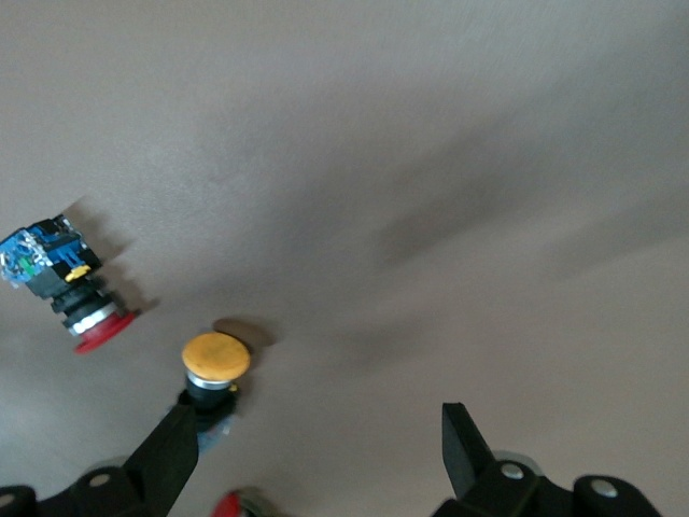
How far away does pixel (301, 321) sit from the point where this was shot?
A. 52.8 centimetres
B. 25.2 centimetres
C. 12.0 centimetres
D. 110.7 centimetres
B
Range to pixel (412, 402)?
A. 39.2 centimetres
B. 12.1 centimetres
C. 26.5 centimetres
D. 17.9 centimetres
C
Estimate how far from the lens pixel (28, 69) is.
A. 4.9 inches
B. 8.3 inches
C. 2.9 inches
B
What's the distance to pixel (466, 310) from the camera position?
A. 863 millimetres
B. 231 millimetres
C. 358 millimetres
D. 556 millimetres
B
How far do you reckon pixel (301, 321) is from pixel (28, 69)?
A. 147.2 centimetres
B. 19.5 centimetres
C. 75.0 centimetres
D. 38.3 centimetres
B
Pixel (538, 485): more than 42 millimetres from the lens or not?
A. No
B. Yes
B
